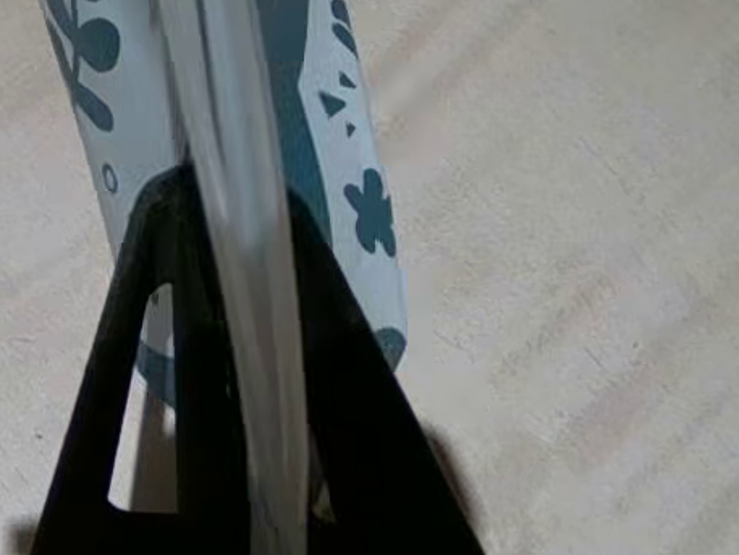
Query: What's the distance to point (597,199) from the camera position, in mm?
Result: 172 millimeters
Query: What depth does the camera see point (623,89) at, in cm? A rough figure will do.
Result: 18 centimeters
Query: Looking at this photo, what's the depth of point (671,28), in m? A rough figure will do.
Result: 0.18 meters
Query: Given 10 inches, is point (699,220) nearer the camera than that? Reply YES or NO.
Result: YES
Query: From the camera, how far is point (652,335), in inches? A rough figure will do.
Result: 7 inches
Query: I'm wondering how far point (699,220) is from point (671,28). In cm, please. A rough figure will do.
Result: 3 centimeters
